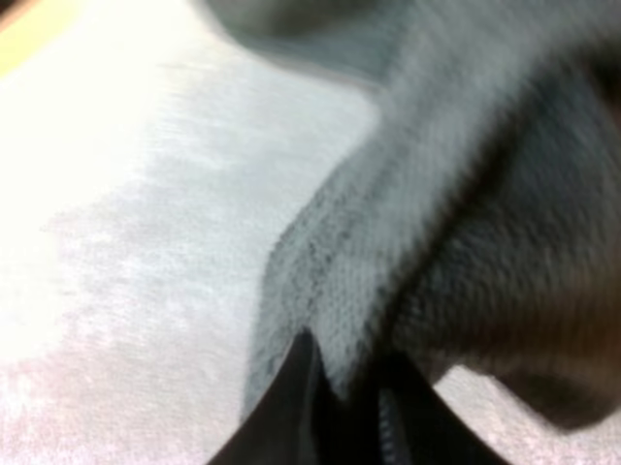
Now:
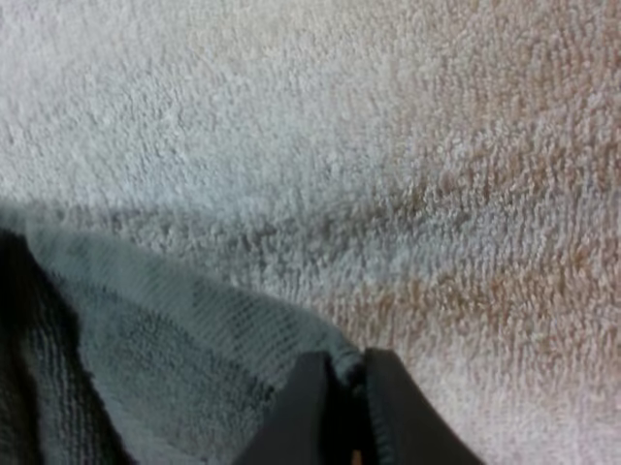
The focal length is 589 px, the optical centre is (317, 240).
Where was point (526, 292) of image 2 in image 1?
out of view
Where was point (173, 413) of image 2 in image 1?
out of view
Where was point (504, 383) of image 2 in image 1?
out of view
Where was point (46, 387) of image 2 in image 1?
out of view
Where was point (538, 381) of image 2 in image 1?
out of view
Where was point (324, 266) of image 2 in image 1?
out of view
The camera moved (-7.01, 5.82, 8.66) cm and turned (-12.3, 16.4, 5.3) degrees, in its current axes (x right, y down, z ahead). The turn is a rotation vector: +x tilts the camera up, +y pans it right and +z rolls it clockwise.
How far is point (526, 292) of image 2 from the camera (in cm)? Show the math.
In image 1: out of view, so can't triangulate
Depth by eye ≈ 16.5 cm
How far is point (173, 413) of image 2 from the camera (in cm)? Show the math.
In image 1: out of view, so can't triangulate
Depth by eye ≈ 18.4 cm
